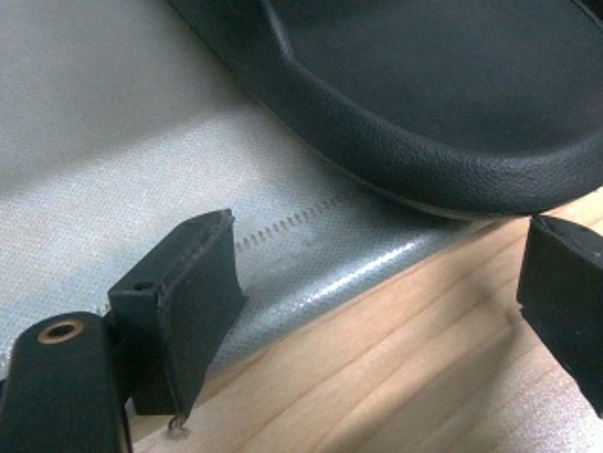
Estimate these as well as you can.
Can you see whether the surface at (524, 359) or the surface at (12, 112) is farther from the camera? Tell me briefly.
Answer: Farther: the surface at (12, 112)
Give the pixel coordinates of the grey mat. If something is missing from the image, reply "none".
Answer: (83, 142)
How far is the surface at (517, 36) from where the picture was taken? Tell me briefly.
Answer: The depth is 105 mm.
